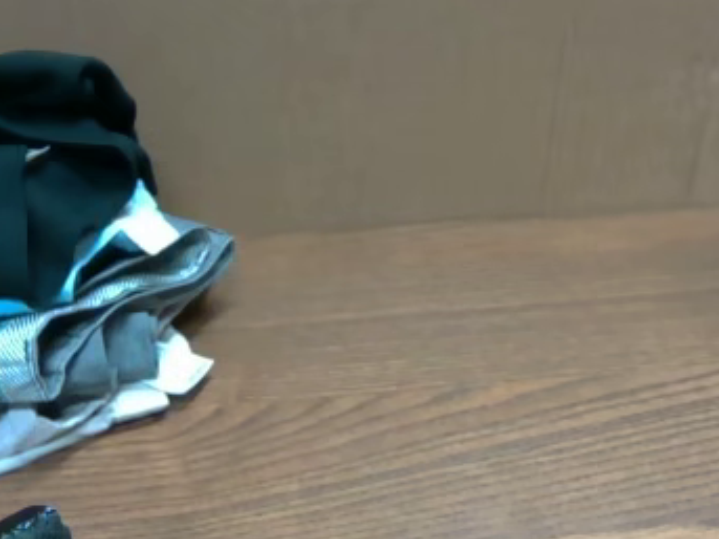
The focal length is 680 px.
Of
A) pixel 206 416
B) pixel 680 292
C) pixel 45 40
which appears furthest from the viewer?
pixel 45 40

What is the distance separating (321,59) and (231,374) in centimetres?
27.0

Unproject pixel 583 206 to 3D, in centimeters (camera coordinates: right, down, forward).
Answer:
(21.4, -5.9, 63.9)

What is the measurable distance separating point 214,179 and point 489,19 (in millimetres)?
263

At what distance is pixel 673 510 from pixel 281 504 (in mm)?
189

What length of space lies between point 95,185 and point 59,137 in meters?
0.030

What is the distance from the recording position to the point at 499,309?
48.7cm

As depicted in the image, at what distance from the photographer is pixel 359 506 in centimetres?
32.5

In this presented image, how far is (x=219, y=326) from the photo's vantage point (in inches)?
19.00

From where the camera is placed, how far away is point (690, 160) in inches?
24.56

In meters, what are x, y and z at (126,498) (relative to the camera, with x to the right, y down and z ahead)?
(-0.115, 0.113, 0.338)

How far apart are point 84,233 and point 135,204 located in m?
0.048

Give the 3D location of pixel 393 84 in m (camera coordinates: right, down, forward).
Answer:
(0.029, -0.152, 0.570)

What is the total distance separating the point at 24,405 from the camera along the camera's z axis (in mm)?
343

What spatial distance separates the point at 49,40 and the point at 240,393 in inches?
12.53

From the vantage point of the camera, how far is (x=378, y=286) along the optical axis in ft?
1.734

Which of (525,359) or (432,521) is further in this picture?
(525,359)

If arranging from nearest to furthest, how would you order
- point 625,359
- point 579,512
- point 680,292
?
point 579,512
point 625,359
point 680,292

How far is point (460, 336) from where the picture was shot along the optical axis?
1.502 ft

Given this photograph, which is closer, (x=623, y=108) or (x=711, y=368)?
(x=711, y=368)

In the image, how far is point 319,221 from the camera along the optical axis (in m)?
0.625

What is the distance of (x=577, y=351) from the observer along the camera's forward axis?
0.436 m

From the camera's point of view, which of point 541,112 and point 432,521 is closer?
point 432,521
